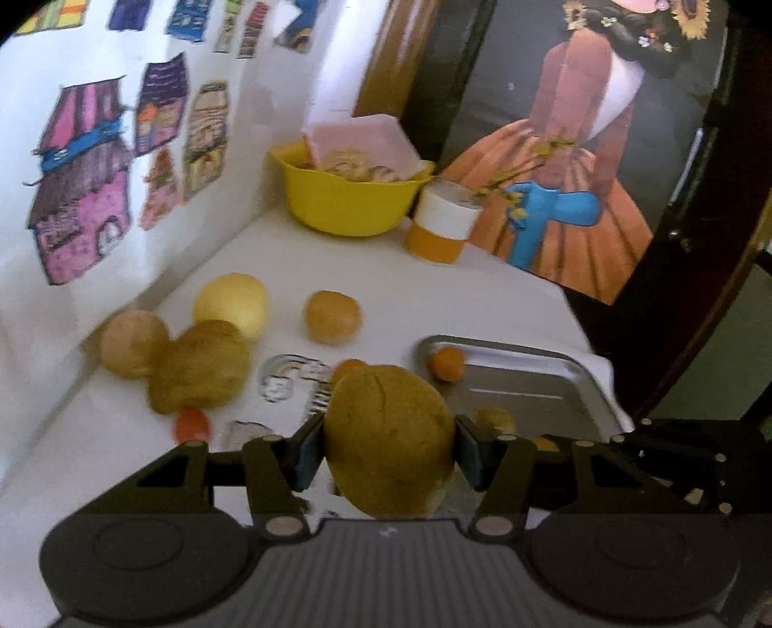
- distance camera the yellow bowl
Answer in a sentence.
- It's 40.0 cm away.
- distance camera the small brown oval fruit at (x=333, y=315)
Answer in a sentence.
- It's 27.5 cm away.
- distance camera the orange-and-white cup
Answer in a sentence.
- It's 43.2 cm away.
- distance camera the pale tan round fruit at (x=135, y=338)
Answer in a sentence.
- It's 17.9 cm away.
- Quick check: width of the small brown oval fruit at (x=333, y=315)? Tell me briefly.
- 4.6 cm
- Could you tell me the width of the orange-and-white cup? Tell me briefly.
- Something like 7.7 cm.
